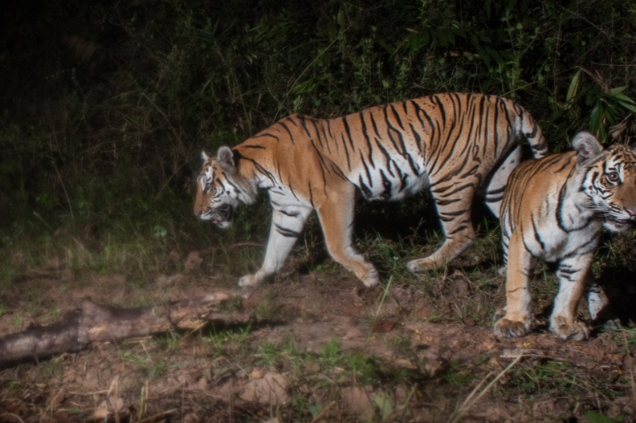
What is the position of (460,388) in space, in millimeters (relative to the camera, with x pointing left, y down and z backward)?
(-584, 725, -3478)

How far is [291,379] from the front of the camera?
351 centimetres

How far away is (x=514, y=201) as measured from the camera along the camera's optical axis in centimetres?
445

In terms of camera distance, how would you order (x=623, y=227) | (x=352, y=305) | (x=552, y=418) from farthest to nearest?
(x=352, y=305)
(x=623, y=227)
(x=552, y=418)

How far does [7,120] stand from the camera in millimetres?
7590

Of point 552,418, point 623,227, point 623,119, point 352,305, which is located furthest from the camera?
point 623,119

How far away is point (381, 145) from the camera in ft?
17.6

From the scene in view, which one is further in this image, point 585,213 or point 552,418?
point 585,213

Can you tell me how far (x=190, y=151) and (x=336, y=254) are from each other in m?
1.98

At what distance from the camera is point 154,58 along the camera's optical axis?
23.1ft

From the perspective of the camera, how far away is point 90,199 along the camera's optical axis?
6366 millimetres

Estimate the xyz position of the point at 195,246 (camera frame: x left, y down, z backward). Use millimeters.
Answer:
(851, 239, -5737)

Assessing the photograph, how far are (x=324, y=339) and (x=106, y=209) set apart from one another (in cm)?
277

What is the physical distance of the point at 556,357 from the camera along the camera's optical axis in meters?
3.80

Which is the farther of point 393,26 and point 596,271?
point 393,26

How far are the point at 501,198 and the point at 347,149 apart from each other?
43.4 inches

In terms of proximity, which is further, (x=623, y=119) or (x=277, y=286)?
(x=623, y=119)

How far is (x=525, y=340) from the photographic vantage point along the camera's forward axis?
4.09 m

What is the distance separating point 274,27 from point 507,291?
140 inches

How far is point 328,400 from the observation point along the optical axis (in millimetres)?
3290

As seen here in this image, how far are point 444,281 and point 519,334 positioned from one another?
2.77 feet

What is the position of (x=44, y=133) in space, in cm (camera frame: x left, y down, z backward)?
(230, -65, -685)

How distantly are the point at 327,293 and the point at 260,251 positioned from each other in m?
0.85
